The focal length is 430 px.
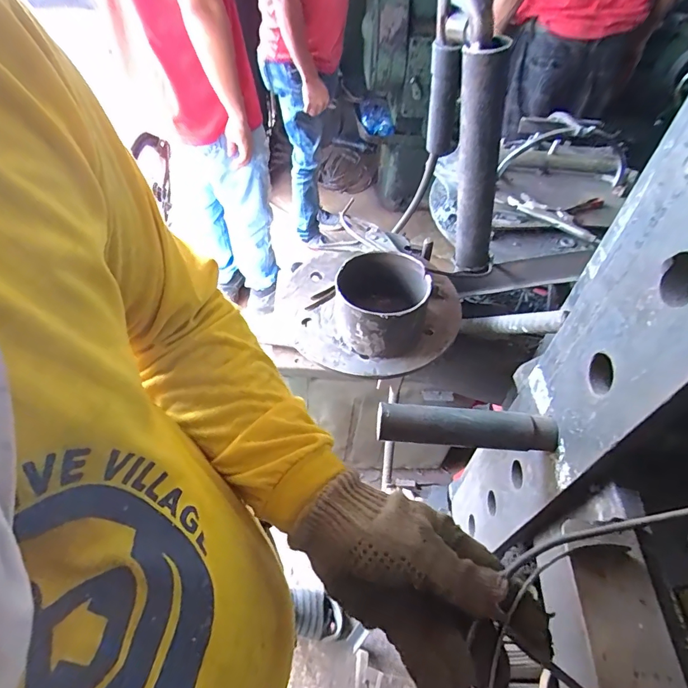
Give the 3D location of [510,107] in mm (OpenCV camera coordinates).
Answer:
(469, -668, 1220)

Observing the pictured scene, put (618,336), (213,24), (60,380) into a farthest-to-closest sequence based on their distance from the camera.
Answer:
(213,24), (618,336), (60,380)

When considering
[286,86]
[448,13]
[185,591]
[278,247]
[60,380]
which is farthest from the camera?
[278,247]

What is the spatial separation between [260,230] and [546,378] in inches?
47.47

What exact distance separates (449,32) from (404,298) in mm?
291

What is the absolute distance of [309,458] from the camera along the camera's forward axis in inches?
11.91

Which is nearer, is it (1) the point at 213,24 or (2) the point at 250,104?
(1) the point at 213,24

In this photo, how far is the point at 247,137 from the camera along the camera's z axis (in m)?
1.13

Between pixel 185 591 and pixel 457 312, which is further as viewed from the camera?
pixel 457 312

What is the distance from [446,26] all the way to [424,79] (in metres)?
1.31

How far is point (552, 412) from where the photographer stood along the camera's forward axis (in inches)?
15.53

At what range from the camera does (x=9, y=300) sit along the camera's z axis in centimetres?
14.4

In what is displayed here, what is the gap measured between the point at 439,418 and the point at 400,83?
1774 millimetres

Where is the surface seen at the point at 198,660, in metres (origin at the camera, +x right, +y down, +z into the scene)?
(-0.072, 0.156, 0.214)

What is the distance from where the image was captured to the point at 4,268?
0.14 metres

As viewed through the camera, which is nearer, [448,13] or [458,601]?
[458,601]

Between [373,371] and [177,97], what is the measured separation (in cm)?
92.0

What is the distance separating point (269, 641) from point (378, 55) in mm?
1856

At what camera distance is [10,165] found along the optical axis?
154 millimetres

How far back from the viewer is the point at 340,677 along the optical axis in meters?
1.01

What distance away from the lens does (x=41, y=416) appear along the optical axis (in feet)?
0.51

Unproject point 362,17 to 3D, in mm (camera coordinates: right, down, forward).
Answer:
(67, -1210, 1602)

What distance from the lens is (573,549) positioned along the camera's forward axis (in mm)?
282
